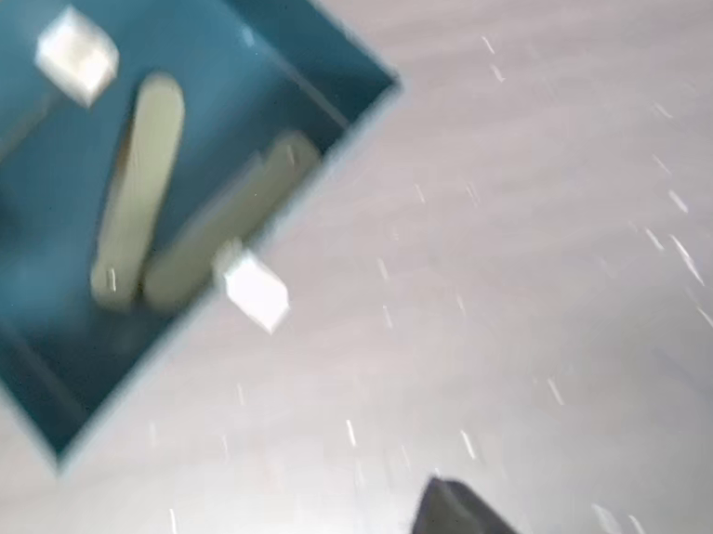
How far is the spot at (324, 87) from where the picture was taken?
About 29.4 cm.
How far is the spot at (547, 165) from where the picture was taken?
About 33.7 cm.
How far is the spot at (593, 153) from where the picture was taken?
About 34.5 cm.
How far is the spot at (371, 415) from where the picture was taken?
About 30.0 cm.
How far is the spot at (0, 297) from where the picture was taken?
About 25.4 cm.
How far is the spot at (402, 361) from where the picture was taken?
About 30.7 cm.
